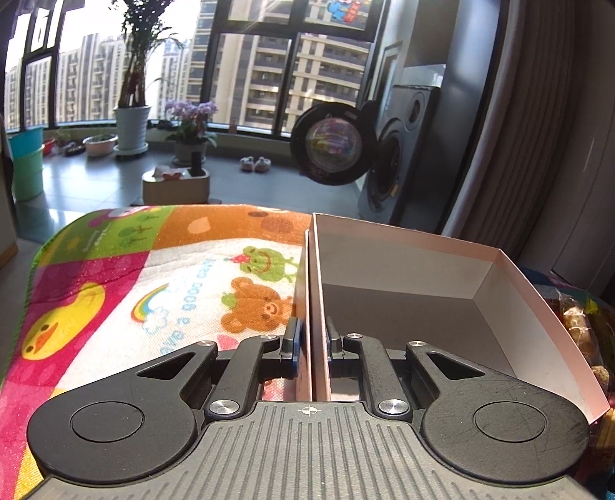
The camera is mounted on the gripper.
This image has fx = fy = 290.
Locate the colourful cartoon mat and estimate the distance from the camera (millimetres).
154,277, 252 mm
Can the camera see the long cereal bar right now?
no
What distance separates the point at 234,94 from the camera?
2175 mm
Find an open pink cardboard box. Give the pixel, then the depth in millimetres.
404,246, 242 mm
